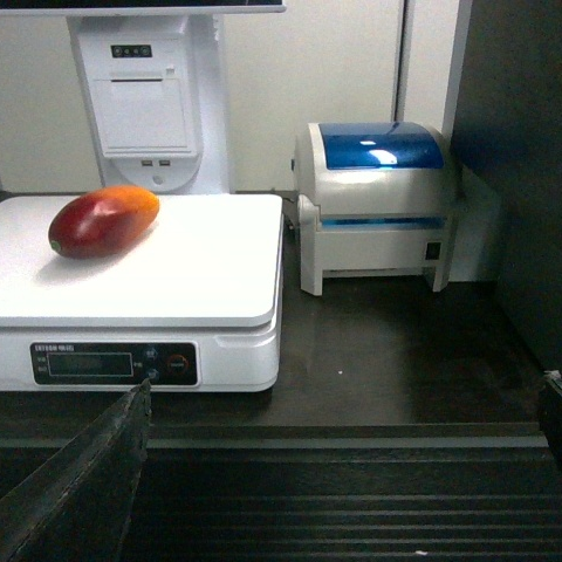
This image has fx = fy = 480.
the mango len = 10.9 centimeters
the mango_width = 6.3 centimeters
